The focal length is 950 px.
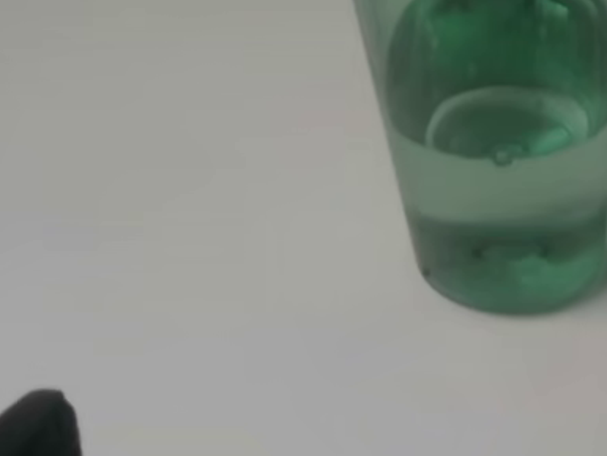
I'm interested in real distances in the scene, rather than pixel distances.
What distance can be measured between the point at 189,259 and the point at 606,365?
0.126 meters

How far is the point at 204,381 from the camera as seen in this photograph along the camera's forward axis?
268mm

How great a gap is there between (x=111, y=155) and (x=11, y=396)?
90mm

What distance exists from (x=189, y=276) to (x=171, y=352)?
2.6 centimetres

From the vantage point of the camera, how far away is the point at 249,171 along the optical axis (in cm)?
31.3

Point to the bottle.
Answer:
(503, 123)

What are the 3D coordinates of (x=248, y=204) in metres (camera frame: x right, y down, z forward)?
(-0.018, -0.008, 0.305)

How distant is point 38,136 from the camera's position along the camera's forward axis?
34.1cm

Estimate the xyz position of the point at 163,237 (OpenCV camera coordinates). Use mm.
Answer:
(-44, 3, 303)

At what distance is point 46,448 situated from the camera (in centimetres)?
11.4

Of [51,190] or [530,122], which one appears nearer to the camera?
[530,122]

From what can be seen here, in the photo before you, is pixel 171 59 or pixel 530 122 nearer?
pixel 530 122

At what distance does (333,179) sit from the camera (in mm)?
305

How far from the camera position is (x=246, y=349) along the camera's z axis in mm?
272

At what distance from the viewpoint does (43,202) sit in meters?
0.321

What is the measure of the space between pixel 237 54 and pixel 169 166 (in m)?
0.055

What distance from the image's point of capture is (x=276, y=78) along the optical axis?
33.7cm
